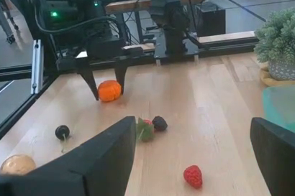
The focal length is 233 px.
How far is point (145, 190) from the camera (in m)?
0.30
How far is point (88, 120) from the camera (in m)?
0.46
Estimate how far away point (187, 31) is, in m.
0.68
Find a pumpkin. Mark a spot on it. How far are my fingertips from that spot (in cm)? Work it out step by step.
Where the fingertips would meet: at (196, 130), depth: about 10.9 cm
Pumpkin: at (109, 91), depth: about 50.2 cm
Forward = object depth - fingertip depth = 50.2 - 10.9 = 39.3 cm
Right of the fingertips: about -15.1 cm
Down from the fingertips: about -1.8 cm
Total distance = sqrt(forward^2 + right^2 + down^2) = sqrt(39.3^2 + (-15.1)^2 + (-1.8)^2) = 42.1 cm
